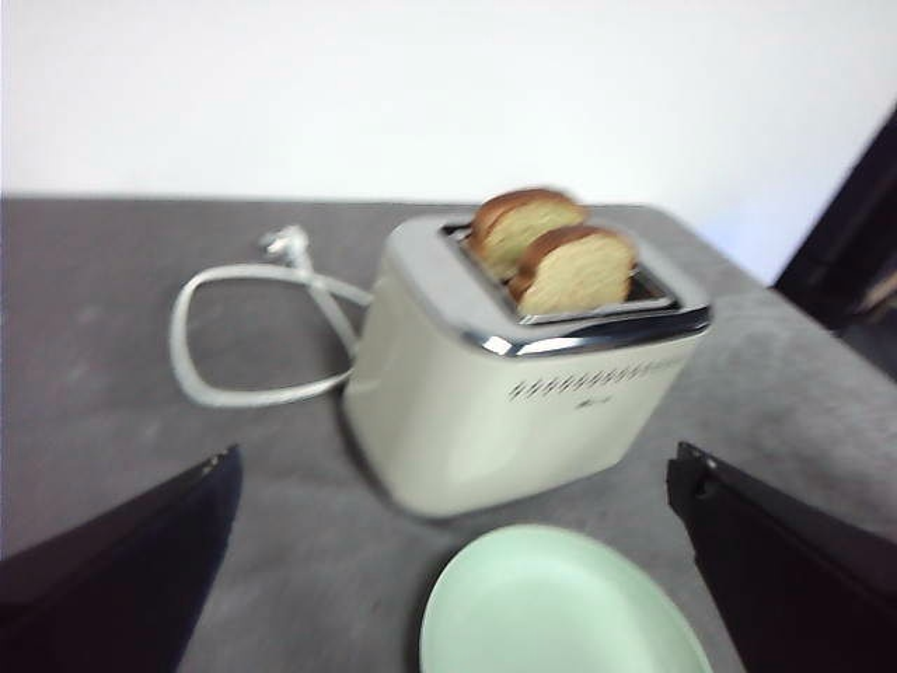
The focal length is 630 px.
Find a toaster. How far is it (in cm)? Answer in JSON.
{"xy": [503, 391], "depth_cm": 40.1}
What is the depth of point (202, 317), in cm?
58.8
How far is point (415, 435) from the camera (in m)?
0.434
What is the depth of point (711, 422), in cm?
69.4
